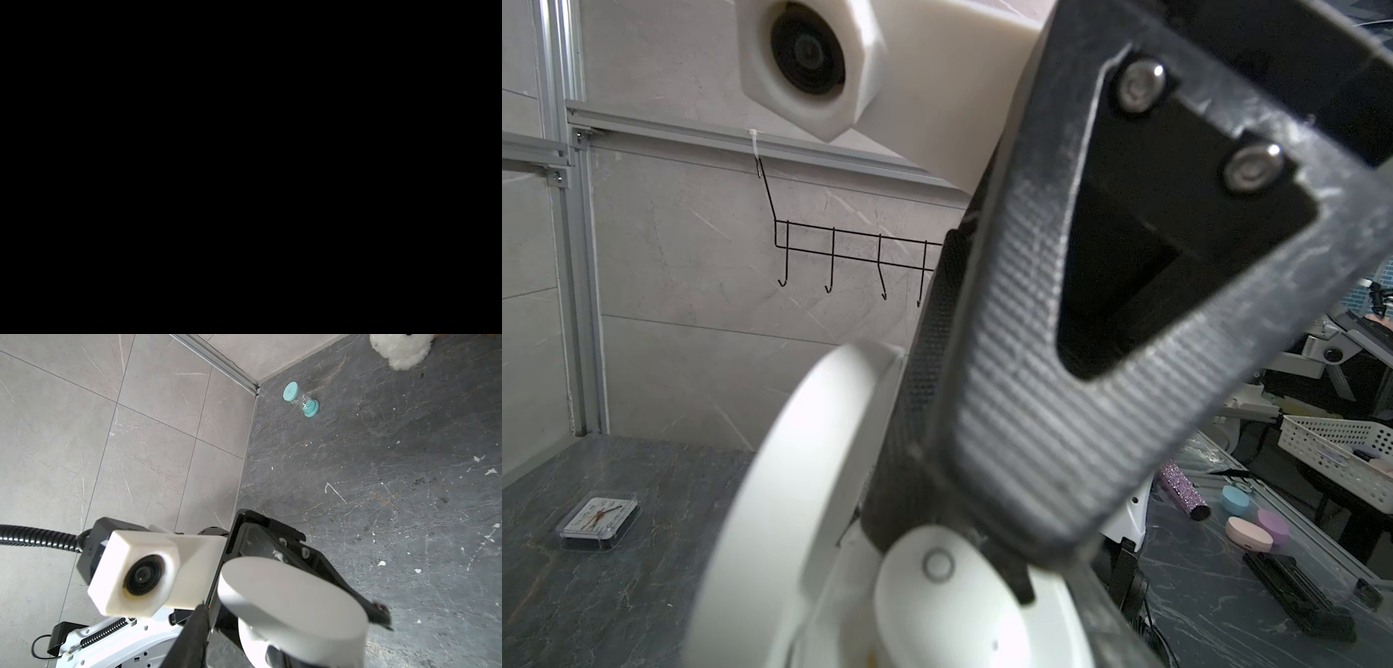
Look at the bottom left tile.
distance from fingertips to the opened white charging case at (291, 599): 3 cm
